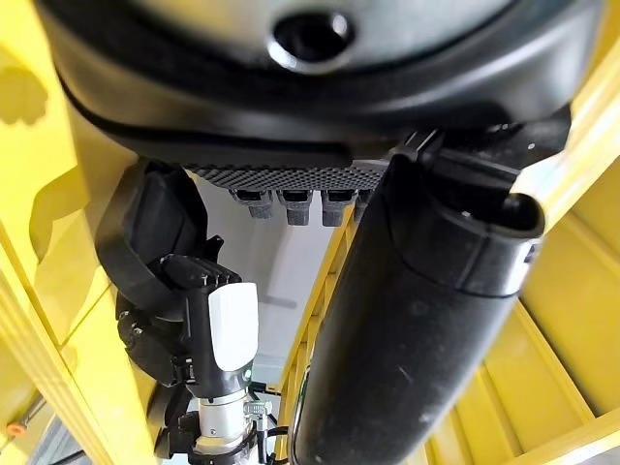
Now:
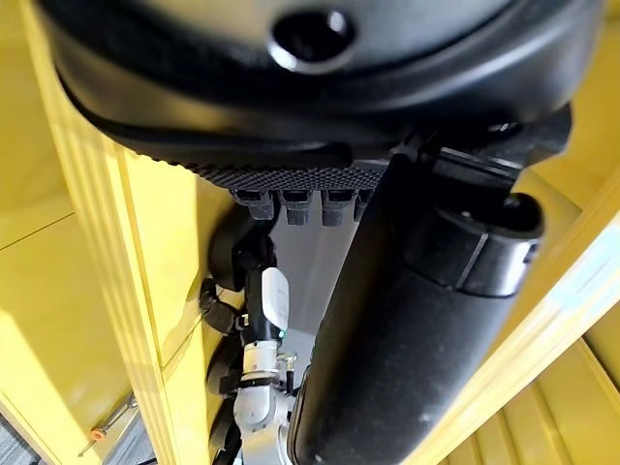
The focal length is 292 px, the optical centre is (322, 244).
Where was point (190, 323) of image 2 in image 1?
[83, 300]
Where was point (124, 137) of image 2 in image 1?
on the gripper
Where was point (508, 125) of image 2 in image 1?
on the gripper
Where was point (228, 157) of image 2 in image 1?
on the gripper
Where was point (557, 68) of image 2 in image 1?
on the gripper
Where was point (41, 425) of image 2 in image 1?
out of view
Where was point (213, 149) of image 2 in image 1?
on the gripper
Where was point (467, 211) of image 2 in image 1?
on the gripper
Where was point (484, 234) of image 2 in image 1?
on the gripper
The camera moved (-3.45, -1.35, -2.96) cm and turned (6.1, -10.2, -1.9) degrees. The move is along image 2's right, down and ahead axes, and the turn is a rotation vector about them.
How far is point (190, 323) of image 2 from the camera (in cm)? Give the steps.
In image 1: (83, 300)
Lens distortion: small
Corrected for the turn = (83, 300) rotated by (-6.1, 10.2, 1.9) degrees = (153, 318)
Parallax in x = 153 − 190 = -37 px
Pixels from centre = 153 − 322 = -169 px
Depth = (focal length × move right − pixels from centre × move ahead) ÷ parallax = (292 × (-3.45) − (-169) × (-2.96)) ÷ (-37) = (-1007.4 − 500.24) ÷ (-37) = -1507.64 ÷ (-37) = 40.7 cm
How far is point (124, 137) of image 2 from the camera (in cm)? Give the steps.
In image 1: it moves with the camera, so can't triangulate
Depth by eye ≈ 6.4 cm
